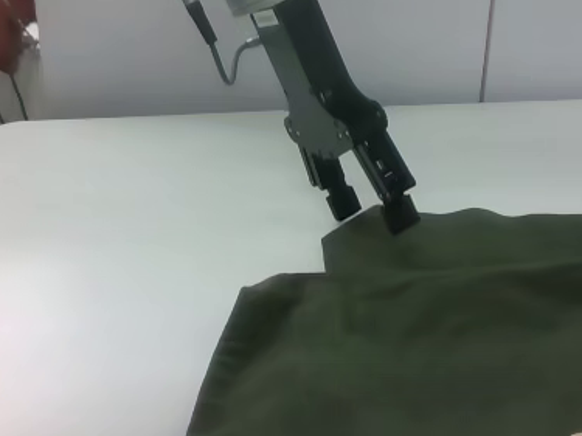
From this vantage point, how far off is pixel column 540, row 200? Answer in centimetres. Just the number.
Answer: 67.0
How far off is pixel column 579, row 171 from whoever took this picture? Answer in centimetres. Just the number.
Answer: 71.7
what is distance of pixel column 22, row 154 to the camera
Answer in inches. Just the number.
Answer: 29.4
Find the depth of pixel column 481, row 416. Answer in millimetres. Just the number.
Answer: 447
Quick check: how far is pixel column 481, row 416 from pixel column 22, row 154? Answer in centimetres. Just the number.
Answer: 44.9
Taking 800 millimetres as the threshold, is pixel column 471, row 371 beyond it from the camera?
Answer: no
